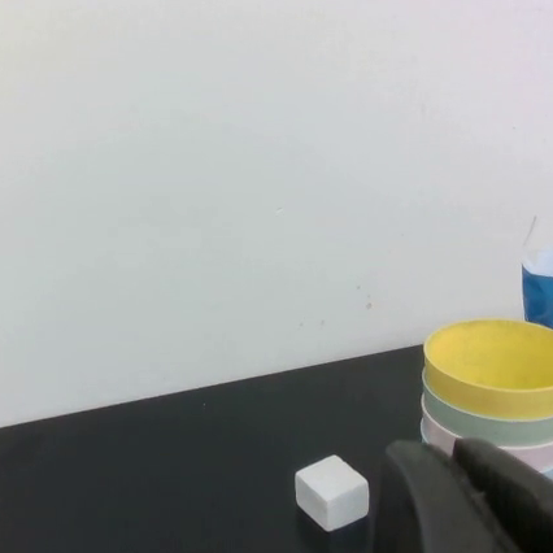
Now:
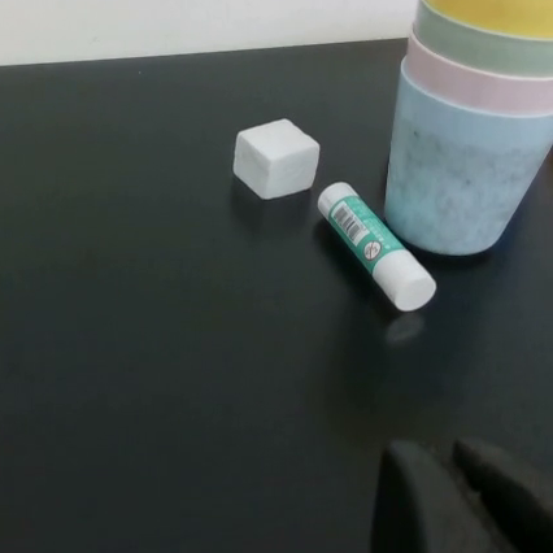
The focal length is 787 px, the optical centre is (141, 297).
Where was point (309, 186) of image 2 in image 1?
[365, 514]
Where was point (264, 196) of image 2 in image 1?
[327, 529]
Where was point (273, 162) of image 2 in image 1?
[329, 502]
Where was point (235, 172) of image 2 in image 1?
[298, 503]
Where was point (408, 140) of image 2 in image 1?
hidden
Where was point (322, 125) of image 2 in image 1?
[369, 444]
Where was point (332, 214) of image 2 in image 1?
hidden
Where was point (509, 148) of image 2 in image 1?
hidden
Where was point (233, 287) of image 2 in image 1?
out of view
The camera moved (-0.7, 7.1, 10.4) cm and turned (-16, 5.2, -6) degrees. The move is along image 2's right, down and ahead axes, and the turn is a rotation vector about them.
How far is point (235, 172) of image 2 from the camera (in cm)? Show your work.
In image 1: (298, 503)
Lens distortion: small
With the camera's turn undone = (298, 503) rotated by (16, -5.2, 6) degrees = (210, 289)
Parallax in y = 289 - 172 = 117 px
Pixels from centre = 289 - 297 = -8 px
Depth = (focal length * move down - pixels from centre * move ahead) / parallax = (787 * 7.1 - (-8) * 10.4) / 117 = (5587.7 - (-83.2)) / 117 = 5670.9 / 117 = 48.5 cm
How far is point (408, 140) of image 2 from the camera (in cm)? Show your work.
In image 1: hidden, so can't triangulate
Estimated depth: about 40.1 cm
